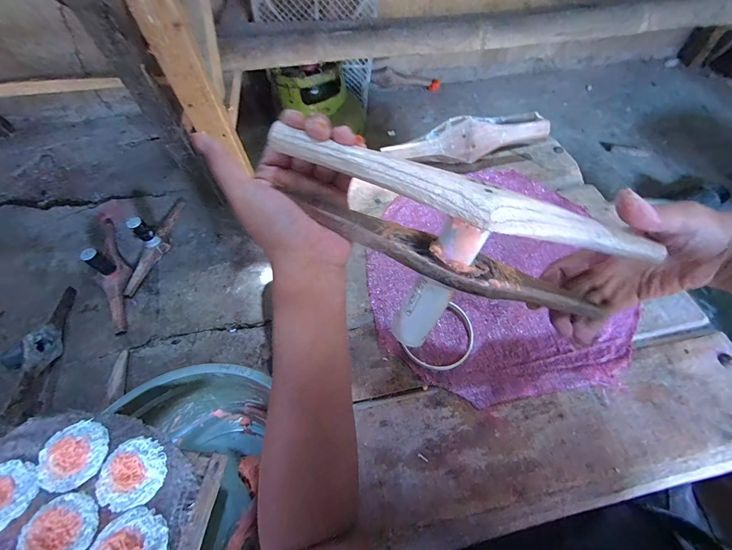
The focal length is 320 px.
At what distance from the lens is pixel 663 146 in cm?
103.5

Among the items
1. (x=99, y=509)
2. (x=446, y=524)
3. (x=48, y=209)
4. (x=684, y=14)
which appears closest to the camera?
(x=446, y=524)

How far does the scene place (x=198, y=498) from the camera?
40.3 cm

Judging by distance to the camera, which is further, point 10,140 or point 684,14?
point 10,140

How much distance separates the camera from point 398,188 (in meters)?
0.207

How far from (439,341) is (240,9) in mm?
1041

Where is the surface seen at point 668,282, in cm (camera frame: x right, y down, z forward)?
(26.1, 0.7, 27.4)

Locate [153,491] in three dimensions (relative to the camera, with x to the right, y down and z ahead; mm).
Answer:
(-274, 279, 409)

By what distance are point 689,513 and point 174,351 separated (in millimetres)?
907

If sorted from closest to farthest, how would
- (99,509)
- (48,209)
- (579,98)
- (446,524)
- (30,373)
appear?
(446,524)
(99,509)
(30,373)
(48,209)
(579,98)

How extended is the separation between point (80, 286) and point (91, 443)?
0.566 metres

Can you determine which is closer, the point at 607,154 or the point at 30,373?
the point at 30,373

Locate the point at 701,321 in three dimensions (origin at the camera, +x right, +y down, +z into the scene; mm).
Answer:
(432, 60, 408)

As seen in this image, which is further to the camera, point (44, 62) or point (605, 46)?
point (605, 46)

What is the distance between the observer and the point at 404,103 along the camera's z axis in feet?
3.863

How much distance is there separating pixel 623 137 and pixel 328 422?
1.344 m

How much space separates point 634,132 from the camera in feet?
3.539

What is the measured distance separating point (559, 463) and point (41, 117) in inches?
73.16

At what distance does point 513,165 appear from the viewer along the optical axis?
0.530m

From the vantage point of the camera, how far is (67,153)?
112.5 centimetres

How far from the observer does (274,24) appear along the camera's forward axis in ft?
2.567

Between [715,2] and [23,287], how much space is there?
5.914ft

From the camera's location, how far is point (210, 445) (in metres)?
0.662
